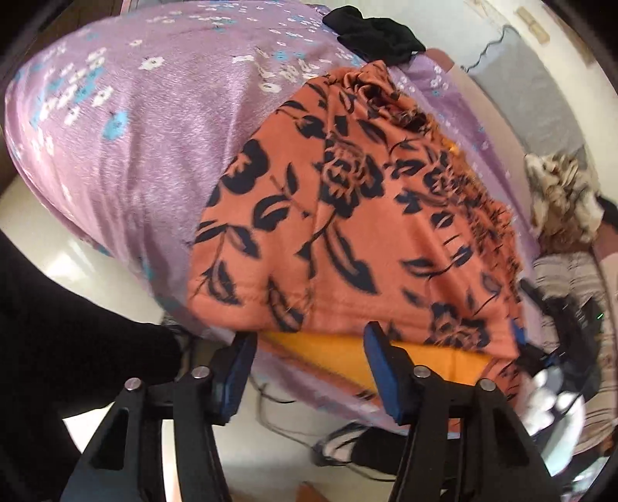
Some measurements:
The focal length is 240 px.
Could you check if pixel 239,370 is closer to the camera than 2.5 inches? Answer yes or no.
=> No.
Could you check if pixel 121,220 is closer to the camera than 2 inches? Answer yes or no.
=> No.
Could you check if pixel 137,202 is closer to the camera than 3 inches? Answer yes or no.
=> No.
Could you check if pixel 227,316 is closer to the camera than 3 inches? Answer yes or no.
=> No.
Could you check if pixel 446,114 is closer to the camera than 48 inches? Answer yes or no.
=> Yes.
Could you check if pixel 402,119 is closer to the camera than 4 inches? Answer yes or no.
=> No.
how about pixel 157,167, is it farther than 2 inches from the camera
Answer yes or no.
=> Yes.
